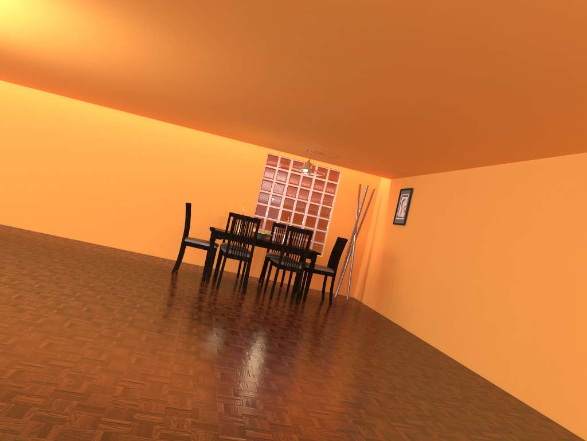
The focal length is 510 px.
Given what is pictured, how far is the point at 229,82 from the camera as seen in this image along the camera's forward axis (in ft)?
12.1

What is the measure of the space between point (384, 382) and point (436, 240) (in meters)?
2.39

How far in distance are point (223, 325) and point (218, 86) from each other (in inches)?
70.3

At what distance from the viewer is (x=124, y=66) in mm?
3927

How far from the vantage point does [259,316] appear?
432 centimetres

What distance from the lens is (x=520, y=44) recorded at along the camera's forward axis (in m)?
2.02

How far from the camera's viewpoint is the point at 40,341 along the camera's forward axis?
8.02 ft

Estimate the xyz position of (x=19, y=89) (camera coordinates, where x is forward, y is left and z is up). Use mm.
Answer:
(6445, 3470, 1653)

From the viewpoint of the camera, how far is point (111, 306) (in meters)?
3.47

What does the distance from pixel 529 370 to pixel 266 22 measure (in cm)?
279

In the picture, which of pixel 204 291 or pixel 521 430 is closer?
pixel 521 430

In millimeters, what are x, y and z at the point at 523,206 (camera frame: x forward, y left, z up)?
(3895, -1763, 108)

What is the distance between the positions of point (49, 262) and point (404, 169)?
3798 millimetres

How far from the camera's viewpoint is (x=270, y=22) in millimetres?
2383

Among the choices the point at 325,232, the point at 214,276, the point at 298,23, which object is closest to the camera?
the point at 298,23

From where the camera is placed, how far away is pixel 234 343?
324 centimetres

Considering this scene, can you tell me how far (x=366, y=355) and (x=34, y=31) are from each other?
3.26 m

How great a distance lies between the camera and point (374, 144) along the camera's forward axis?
4729 millimetres

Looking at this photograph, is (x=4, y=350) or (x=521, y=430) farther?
(x=521, y=430)

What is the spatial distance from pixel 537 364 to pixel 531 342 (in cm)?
16

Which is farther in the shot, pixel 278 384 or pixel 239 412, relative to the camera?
pixel 278 384

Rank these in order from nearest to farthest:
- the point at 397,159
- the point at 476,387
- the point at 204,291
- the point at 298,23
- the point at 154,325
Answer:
the point at 298,23, the point at 154,325, the point at 476,387, the point at 204,291, the point at 397,159

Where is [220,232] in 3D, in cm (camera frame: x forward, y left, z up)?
(550, 79, -13)
